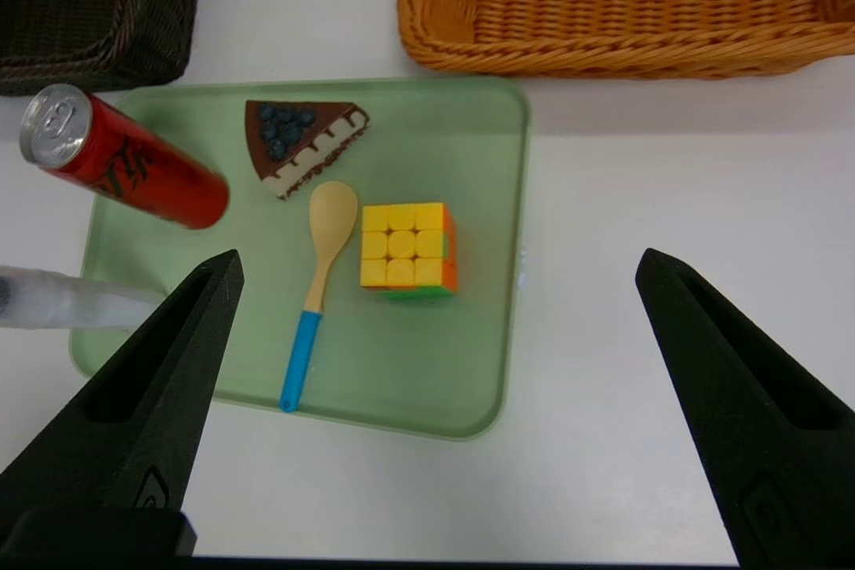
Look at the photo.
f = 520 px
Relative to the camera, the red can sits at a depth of 30.3 centimeters.
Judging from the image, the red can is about 15.1 centimeters long.
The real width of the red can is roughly 5.2 centimeters.
